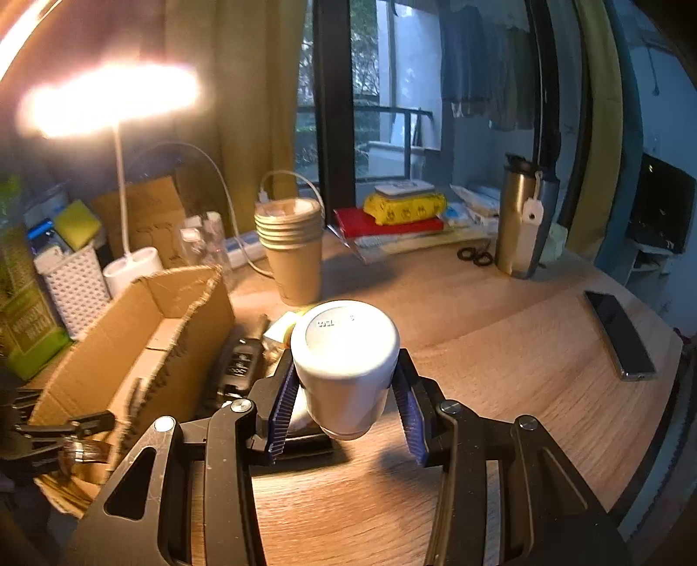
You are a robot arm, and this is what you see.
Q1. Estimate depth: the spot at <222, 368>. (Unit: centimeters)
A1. 21 centimeters.

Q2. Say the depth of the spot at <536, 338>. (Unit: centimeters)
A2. 24 centimeters.

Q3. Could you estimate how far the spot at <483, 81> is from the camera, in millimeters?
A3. 993 millimeters.

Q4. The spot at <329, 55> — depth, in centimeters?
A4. 41 centimeters.

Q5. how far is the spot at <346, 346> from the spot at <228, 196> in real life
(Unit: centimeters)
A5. 39 centimeters.

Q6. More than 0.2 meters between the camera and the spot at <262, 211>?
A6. Yes.

